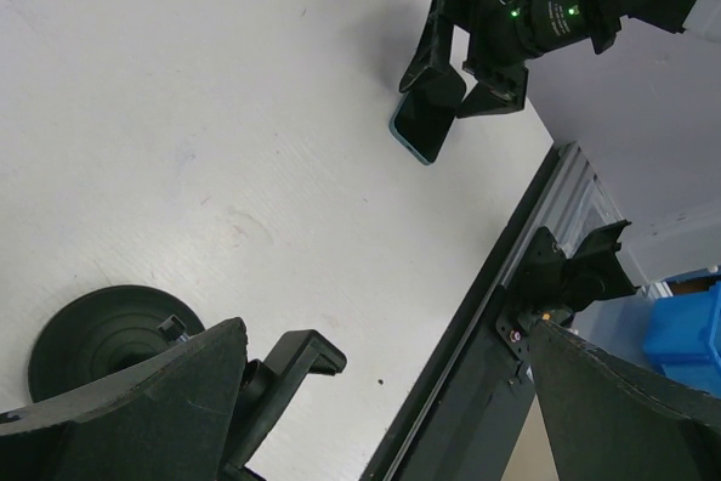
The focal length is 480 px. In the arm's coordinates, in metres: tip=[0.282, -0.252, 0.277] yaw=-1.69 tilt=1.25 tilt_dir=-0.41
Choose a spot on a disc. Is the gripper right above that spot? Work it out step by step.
Disc: at (103, 333)
Going straight down, the gripper lands at: (155, 367)
Gap right in the picture ≈ -0.038 m
Gap up in the picture ≈ 0.020 m
Picture right, in the arm's axes = (cos(yaw), sin(yaw)) = (cos(-1.69), sin(-1.69)) = (-0.119, -0.993)
Picture up, in the arm's axes = (-sin(yaw), cos(yaw)) = (0.993, -0.119)
Move = gap right * picture right + gap up * picture up = -0.038 * (-0.119, -0.993) + 0.020 * (0.993, -0.119) = (0.024, 0.035) m
New position = tip + move = (0.282, -0.252) + (0.024, 0.035) = (0.306, -0.217) m
Length of the move = sqrt(0.024^2 + 0.035^2) = 0.042 m
Lined up (within 0.02 m)? 0.042 >= 0.02, so no
